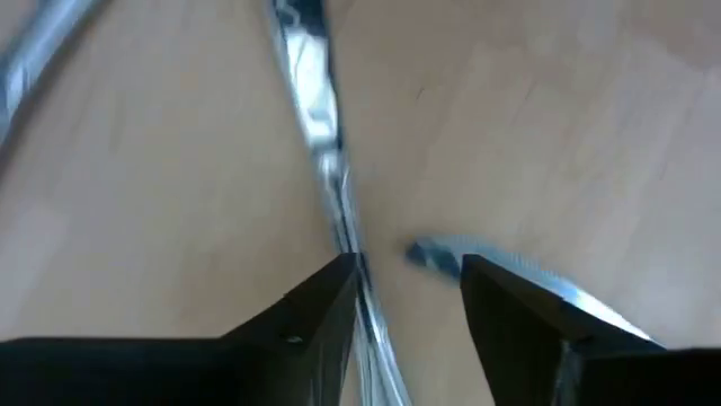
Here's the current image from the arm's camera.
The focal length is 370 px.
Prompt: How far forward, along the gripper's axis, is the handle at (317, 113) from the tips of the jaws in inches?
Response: 1.4 in

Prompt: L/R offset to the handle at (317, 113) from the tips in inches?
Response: left 1.1 in

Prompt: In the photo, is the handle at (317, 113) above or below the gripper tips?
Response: above

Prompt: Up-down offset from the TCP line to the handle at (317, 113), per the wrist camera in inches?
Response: up 1.7 in

